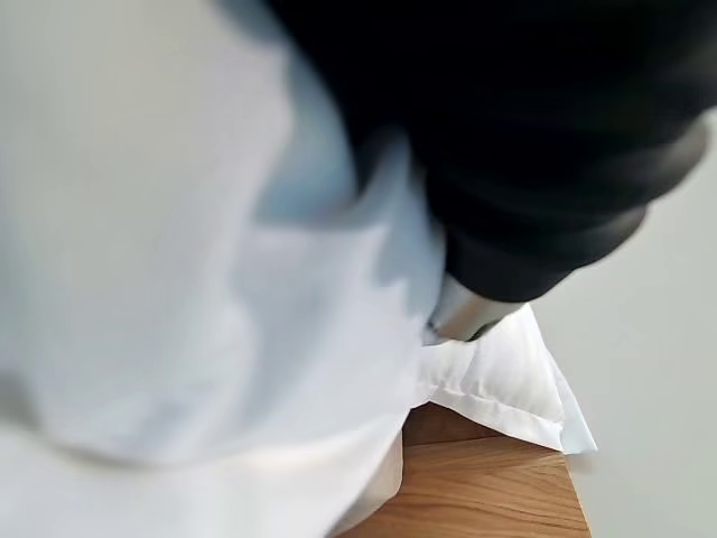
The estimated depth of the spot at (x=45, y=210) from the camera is 117 millimeters.
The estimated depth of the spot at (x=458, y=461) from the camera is 443 millimeters.
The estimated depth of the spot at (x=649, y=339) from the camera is 466 millimeters.
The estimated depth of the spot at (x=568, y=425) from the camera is 436 millimeters.
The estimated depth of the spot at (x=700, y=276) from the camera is 481 millimeters.
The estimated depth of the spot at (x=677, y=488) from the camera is 379 millimeters.
